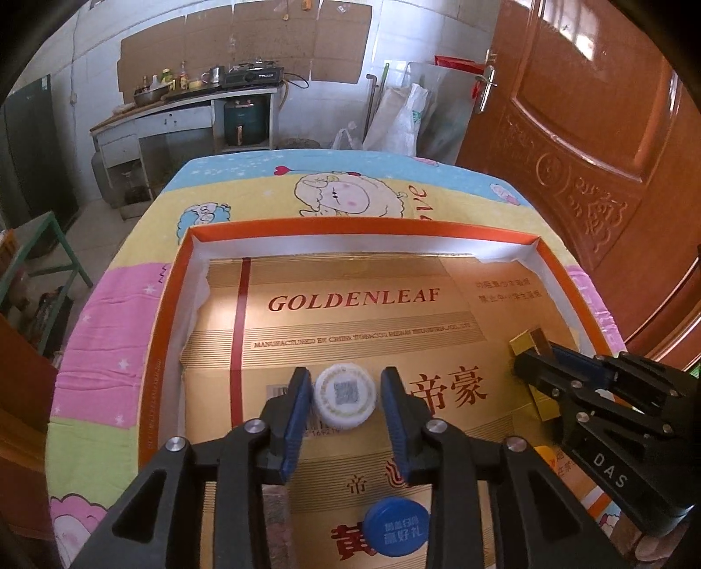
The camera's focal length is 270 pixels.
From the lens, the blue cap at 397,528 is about 0.081 m away.
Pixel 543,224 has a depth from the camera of 0.310 m.
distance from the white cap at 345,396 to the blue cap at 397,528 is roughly 0.065 m
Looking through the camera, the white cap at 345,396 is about 0.114 m away.
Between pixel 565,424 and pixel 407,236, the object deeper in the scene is pixel 407,236.
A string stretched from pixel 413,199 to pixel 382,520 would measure 0.277 m.
